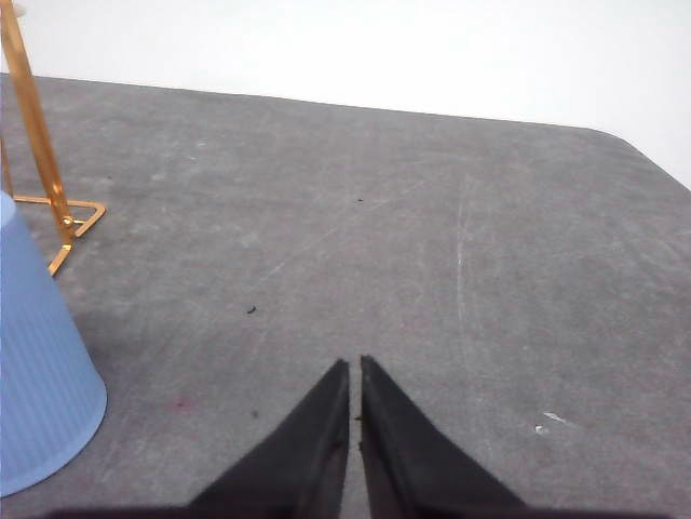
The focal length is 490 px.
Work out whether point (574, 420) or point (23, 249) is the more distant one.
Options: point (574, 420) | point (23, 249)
point (574, 420)
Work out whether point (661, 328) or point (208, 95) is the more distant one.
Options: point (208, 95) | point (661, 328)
point (208, 95)
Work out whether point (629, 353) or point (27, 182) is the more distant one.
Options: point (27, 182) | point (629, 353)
point (27, 182)
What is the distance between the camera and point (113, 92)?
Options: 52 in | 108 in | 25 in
25 in
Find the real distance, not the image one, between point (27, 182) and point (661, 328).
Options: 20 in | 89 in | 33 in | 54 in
20 in
